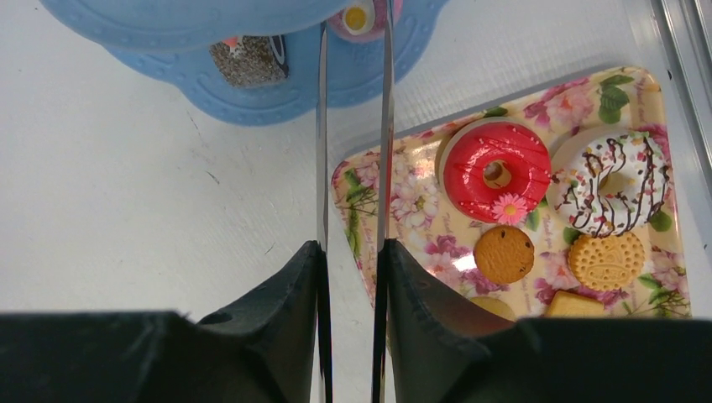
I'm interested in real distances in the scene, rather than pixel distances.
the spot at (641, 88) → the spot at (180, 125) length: 0.31 m
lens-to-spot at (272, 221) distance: 0.27 m
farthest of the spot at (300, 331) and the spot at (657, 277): The spot at (657, 277)
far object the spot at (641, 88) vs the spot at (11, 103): The spot at (11, 103)
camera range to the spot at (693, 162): 0.24 m
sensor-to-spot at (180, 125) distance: 0.26 m
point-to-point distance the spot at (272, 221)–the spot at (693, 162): 0.29 m
